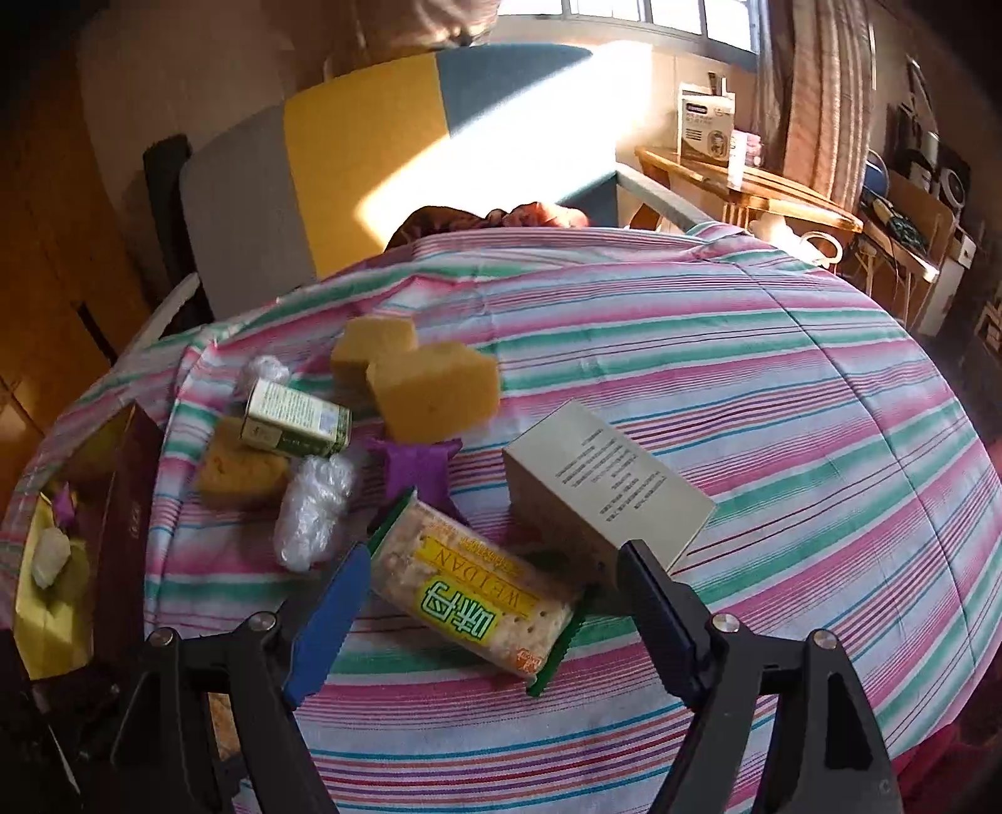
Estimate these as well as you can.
width of the beige box at (600, 483)?
2.6 in.
Between the sponge at (241, 473) and the beige box at (600, 483), which is at greater depth?
The sponge.
How far away does the purple wrapper at (416, 467) sit from the point where this was shot?
7.9 in.
What's the z-distance of the green carton at (294, 420) from the camera?
8.5 in.
Could you tell me how far apart the purple wrapper at (416, 467) and the green carton at (294, 420) really are?
3.4 in.
